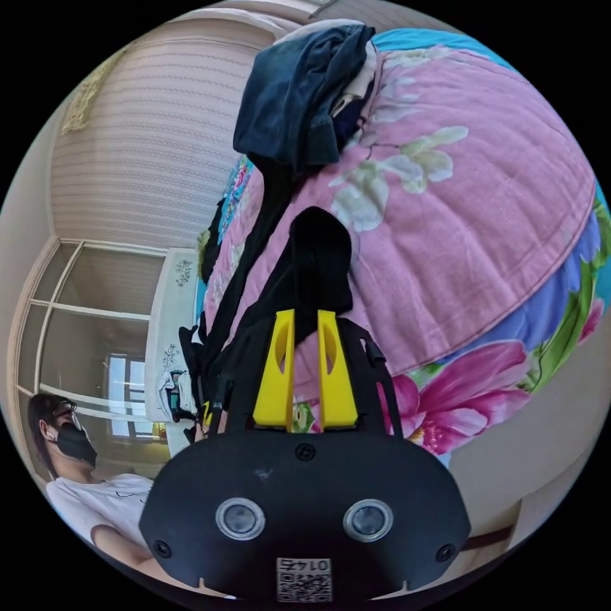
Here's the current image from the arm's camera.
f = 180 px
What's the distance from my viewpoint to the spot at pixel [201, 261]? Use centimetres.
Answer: about 126.7 centimetres
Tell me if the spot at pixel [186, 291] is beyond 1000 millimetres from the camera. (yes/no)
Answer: yes
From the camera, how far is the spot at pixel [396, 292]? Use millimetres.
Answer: about 123 millimetres
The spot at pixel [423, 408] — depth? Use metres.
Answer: about 0.111 metres
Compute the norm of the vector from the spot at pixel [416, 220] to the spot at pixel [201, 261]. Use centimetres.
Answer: about 152.7 centimetres
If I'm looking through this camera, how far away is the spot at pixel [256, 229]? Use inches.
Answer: about 13.9 inches
